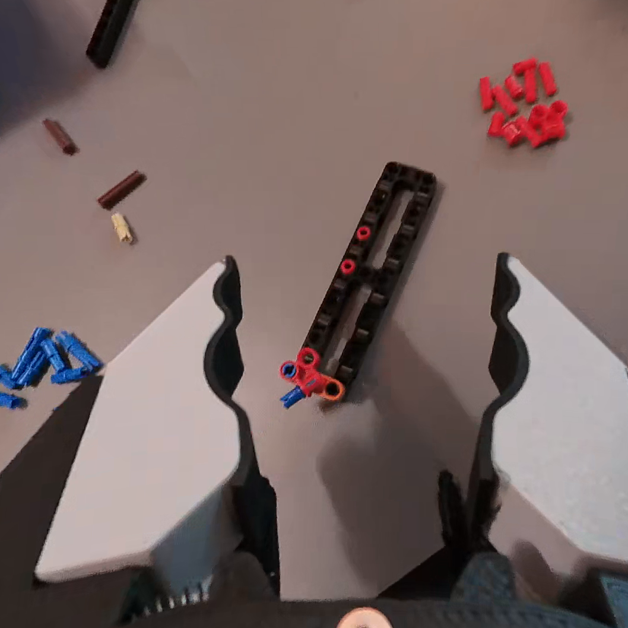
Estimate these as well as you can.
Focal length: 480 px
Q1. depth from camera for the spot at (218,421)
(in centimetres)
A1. Somewhere near 8.2 centimetres.

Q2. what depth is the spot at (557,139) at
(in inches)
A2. I'd estimate 7.8 inches.

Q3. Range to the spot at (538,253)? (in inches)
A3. Around 7.4 inches.

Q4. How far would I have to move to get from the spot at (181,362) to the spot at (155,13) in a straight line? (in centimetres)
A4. Just about 24.4 centimetres.

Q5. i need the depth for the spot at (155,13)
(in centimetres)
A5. It's about 26.3 centimetres away.

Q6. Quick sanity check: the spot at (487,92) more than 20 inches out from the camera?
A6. no

